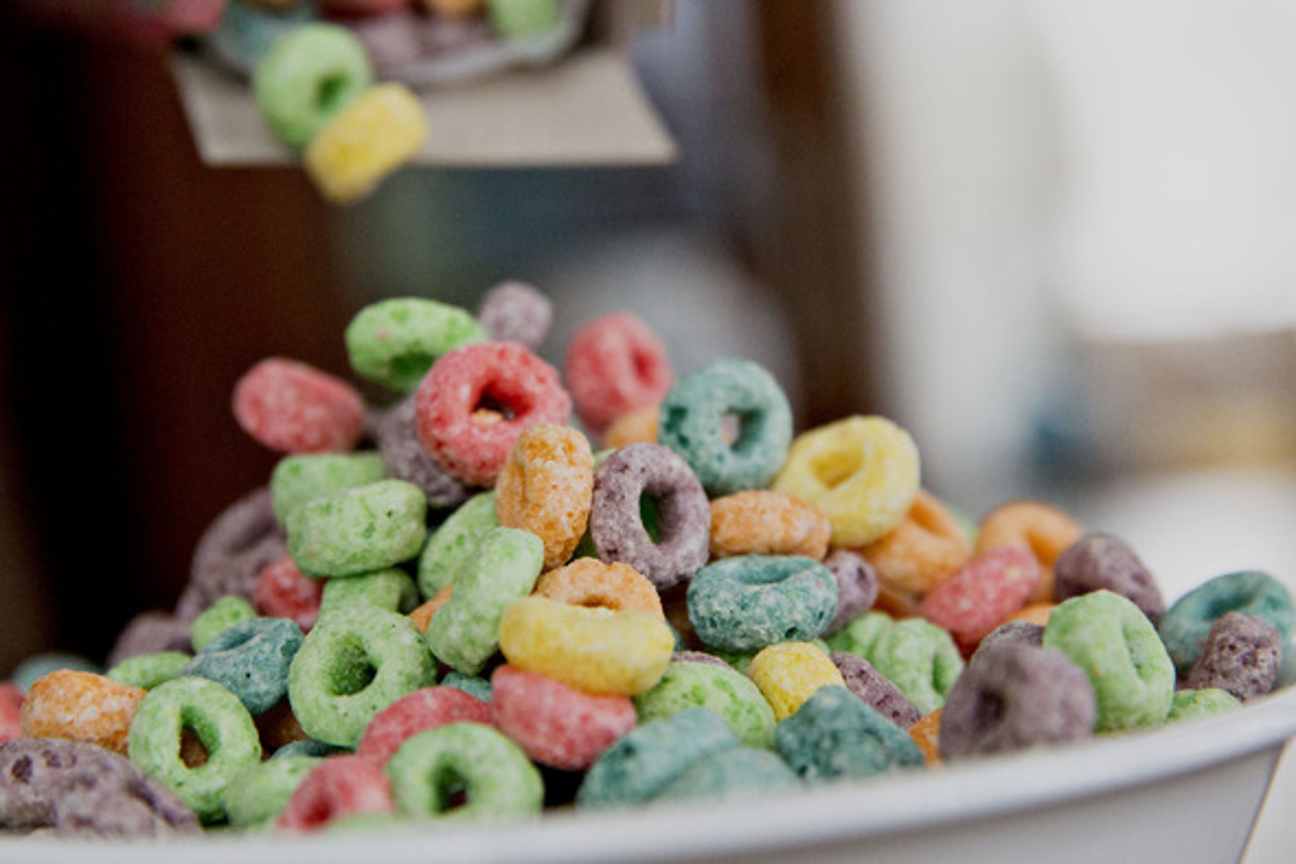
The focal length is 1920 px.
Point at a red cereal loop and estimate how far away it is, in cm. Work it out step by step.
Position in the image: (485, 406)
Endpoints: (426, 448), (549, 365)
Apparent size = sqrt((549 - 426)^2 + (448 - 365)^2) = 148 px
Physical size: about 1.6 cm
Depth = focal length * physical size / apparent size = 1920 * 1.6 / 148 = 20.8 cm
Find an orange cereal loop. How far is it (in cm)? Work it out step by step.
Position in the image: (549, 487)
Endpoints: (547, 424), (551, 566)
Apparent size = sqrt((551 - 547)^2 + (566 - 424)^2) = 142 px
Physical size: about 1.5 cm
Depth = focal length * physical size / apparent size = 1920 * 1.5 / 142 = 20.3 cm
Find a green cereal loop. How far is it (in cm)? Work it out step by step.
Position in the image: (463, 775)
Endpoints: (384, 768), (542, 781)
Apparent size = sqrt((542 - 384)^2 + (781 - 768)^2) = 159 px
Physical size: about 1.4 cm
Depth = focal length * physical size / apparent size = 1920 * 1.4 / 159 = 16.9 cm
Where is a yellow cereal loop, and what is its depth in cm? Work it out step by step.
Position in the image: (586, 645)
Endpoints: (498, 628), (665, 658)
Apparent size = sqrt((665 - 498)^2 + (658 - 628)^2) = 170 px
Physical size: about 1.5 cm
Depth = focal length * physical size / apparent size = 1920 * 1.5 / 170 = 16.9 cm
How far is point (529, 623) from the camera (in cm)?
17.5
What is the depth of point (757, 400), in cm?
22.1
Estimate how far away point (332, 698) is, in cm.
18.9
